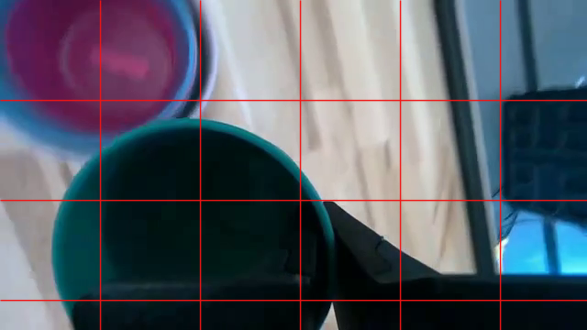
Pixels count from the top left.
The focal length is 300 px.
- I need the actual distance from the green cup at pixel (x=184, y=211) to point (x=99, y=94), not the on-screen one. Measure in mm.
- 195 mm
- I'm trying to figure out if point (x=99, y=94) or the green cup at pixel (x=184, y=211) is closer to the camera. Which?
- The green cup at pixel (x=184, y=211)
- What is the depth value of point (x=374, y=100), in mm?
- 368 mm
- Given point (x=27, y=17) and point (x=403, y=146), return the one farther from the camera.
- Point (x=403, y=146)
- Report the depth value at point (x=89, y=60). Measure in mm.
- 258 mm
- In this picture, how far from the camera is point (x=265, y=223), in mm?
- 144 mm
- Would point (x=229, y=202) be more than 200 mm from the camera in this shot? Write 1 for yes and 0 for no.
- 0
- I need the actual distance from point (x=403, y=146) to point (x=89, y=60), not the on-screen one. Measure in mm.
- 347 mm
